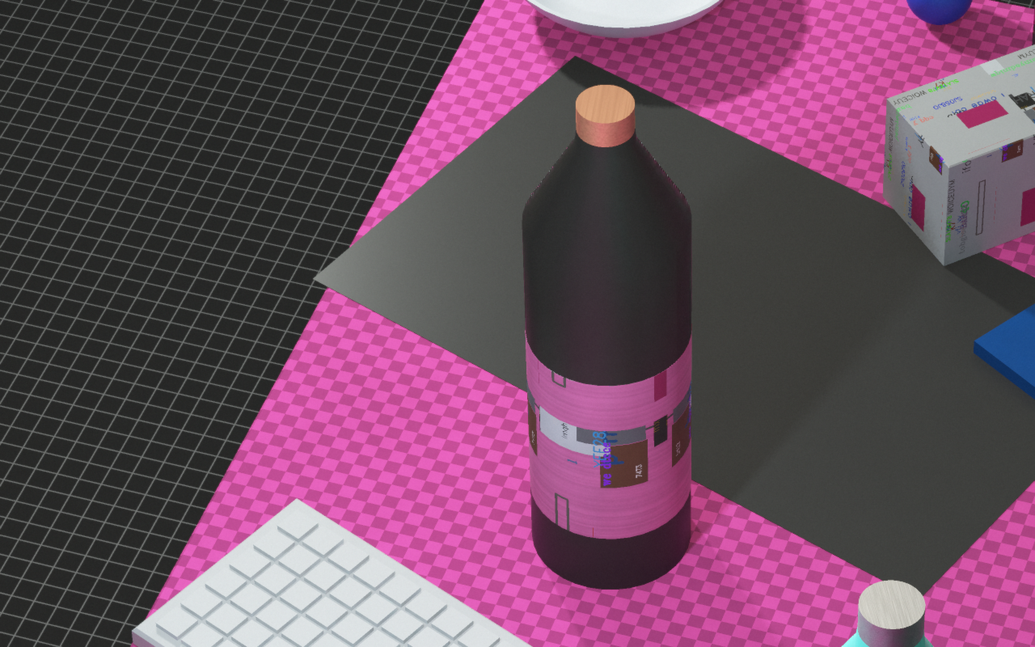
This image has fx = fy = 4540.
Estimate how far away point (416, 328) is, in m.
2.631
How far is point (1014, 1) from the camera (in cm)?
426.6
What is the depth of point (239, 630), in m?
2.439
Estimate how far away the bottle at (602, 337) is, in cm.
239.4
